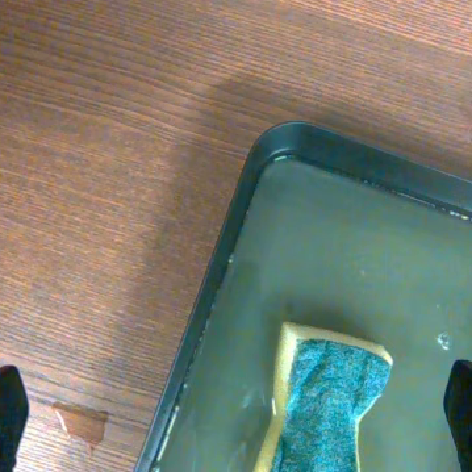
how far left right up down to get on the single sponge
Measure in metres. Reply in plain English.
0.042 meters right and 0.088 meters down, then it's aligned.

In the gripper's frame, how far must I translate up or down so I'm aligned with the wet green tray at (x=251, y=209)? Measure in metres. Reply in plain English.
In the end effector's frame, the vertical correction needed to align with the wet green tray at (x=251, y=209) is 0.021 meters down.

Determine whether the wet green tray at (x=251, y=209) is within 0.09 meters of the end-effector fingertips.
Nope.

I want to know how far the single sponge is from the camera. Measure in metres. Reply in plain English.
It's roughly 0.207 meters from the lens.

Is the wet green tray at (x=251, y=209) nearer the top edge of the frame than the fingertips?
Yep.

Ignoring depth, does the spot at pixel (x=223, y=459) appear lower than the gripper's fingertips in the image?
Yep.

